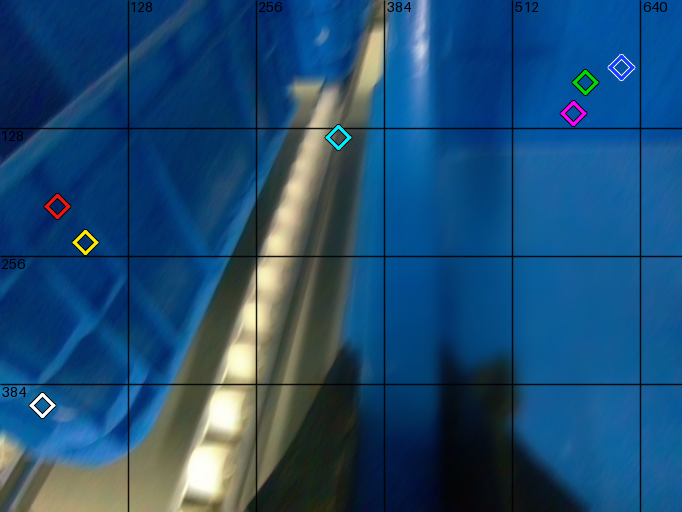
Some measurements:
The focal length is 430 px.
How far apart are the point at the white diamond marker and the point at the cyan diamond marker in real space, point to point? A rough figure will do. 0.40 m
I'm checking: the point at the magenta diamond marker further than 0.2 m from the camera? yes
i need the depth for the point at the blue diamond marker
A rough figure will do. 0.24 m
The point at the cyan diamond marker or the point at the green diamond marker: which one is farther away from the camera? the point at the cyan diamond marker
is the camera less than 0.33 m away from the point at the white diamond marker yes
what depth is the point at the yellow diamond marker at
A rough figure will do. 0.19 m
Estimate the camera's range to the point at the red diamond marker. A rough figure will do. 0.18 m
